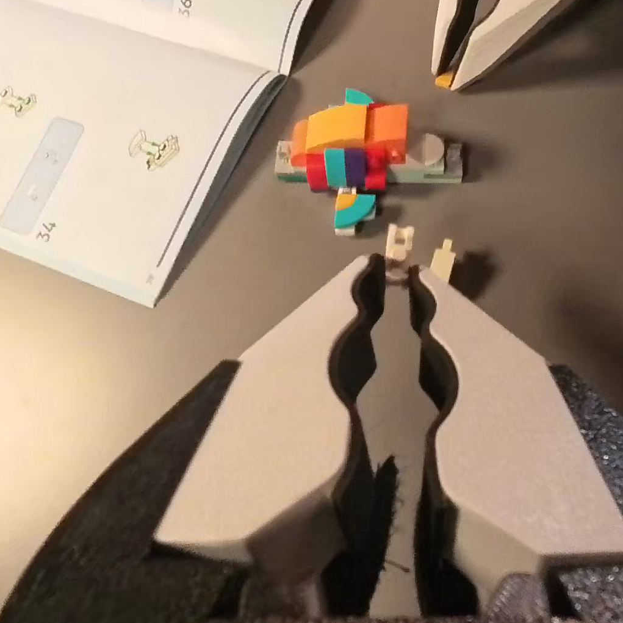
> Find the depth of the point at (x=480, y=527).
about 2.5 in
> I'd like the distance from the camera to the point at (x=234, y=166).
about 9.1 in
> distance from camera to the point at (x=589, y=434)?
about 2.9 in
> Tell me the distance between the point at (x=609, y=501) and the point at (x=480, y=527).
about 0.8 in
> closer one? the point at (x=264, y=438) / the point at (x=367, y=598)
the point at (x=264, y=438)
